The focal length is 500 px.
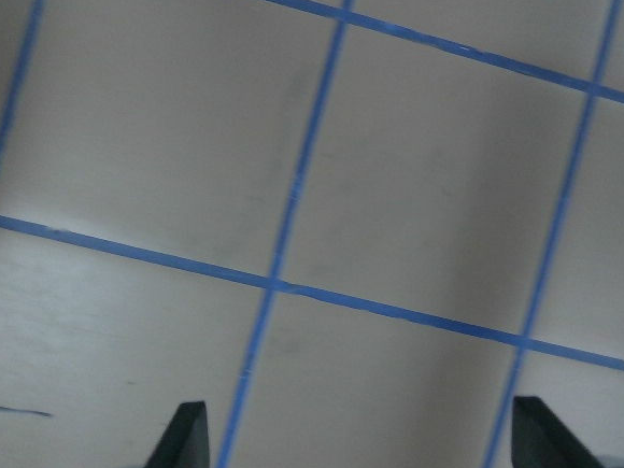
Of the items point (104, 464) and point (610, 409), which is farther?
point (610, 409)

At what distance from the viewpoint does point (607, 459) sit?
1.544ft

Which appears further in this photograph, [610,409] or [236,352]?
[610,409]

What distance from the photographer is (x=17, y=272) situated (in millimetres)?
418

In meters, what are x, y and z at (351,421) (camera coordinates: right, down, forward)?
(0.035, 0.167, 0.448)

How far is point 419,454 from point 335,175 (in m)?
0.264

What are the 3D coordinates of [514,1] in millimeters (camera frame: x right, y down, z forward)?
(179, -206, 438)

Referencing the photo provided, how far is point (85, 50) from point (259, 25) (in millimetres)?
144

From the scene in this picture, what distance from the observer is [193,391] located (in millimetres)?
435

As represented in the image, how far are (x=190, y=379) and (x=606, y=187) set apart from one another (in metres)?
0.411

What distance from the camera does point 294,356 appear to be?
0.440 m

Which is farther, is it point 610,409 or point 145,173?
point 610,409

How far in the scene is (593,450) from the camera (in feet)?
1.538

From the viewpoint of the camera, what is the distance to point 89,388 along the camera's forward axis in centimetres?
42.8

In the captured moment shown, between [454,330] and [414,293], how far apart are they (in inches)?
2.00

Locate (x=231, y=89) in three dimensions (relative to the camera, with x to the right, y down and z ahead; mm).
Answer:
(-68, -122, 423)

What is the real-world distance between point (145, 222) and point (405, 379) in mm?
265

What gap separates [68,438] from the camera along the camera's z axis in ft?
1.408

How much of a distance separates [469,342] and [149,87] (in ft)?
1.170

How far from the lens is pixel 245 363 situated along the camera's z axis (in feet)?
1.435

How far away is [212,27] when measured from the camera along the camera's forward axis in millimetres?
418
